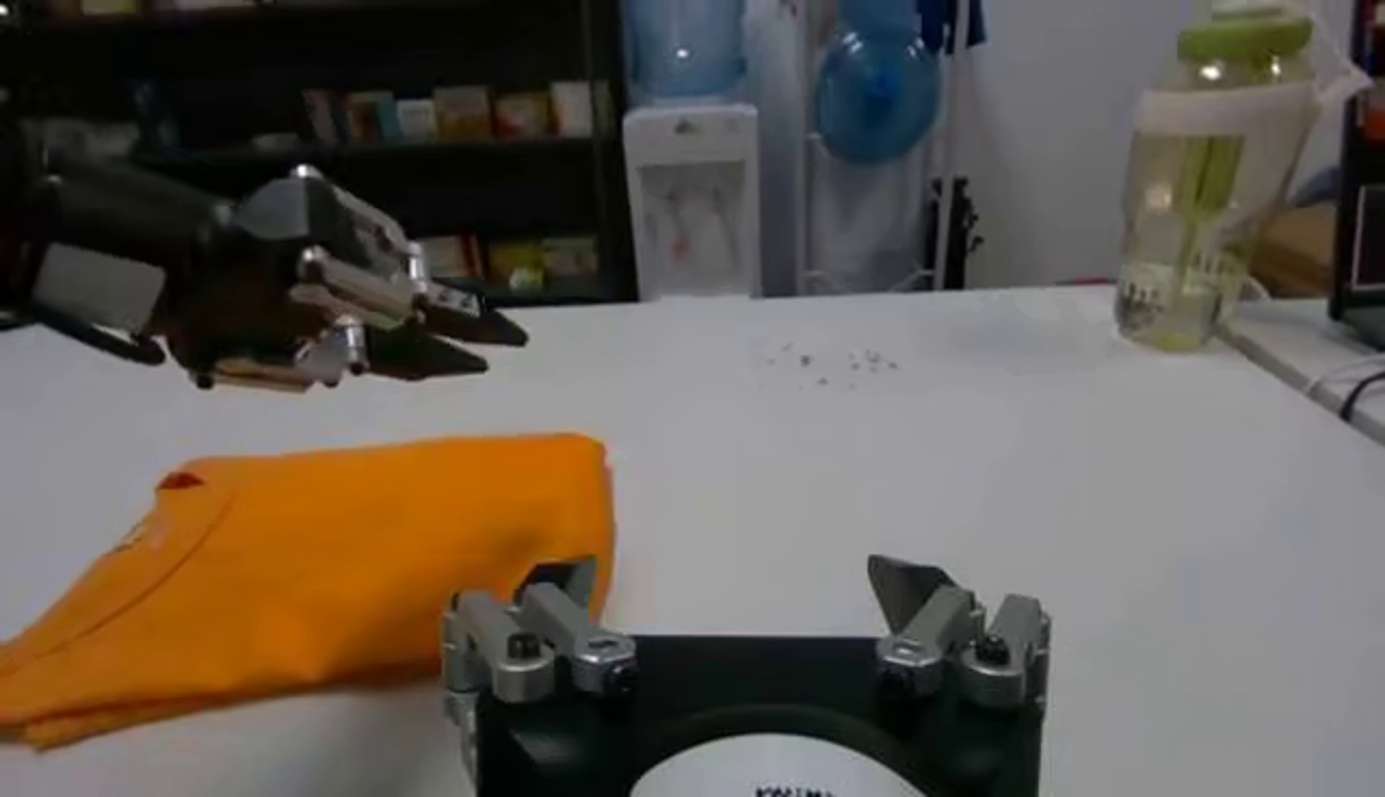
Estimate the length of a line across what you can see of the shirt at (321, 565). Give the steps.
Actual size ≈ 29.5 cm
Opposite edges: (36, 620), (614, 510)
Size in the image = √((614 − 36)² + (620 − 510)²) = 588 px
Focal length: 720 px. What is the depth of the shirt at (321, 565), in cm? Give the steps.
Distance from the camera = focal length × actual size ÷ size in the image = 720 × 29.5 ÷ 588 = 36.1 cm
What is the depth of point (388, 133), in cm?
187.9
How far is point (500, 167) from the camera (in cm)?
196.7
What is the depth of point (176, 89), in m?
1.945
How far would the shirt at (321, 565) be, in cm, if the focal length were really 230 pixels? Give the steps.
Distance from the camera = focal length × actual size ÷ size in the image = 230 × 29.5 ÷ 588 = 11.5 cm
